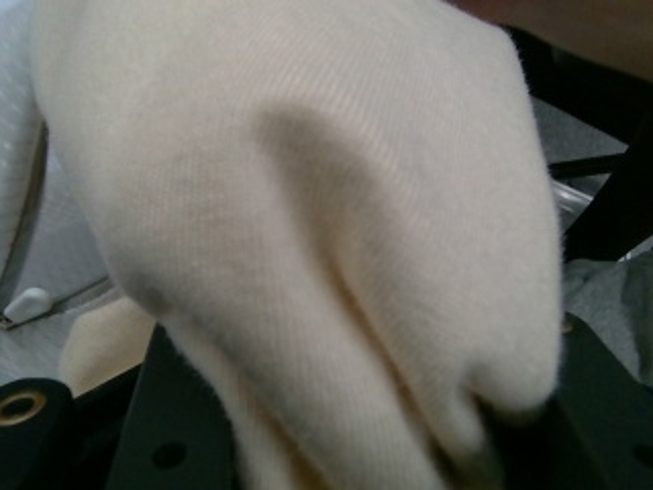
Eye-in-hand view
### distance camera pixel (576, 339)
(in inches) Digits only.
3

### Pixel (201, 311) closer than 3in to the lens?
Yes.

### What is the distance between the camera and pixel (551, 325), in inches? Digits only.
3

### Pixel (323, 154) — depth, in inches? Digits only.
2

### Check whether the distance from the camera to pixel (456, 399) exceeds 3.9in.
No.

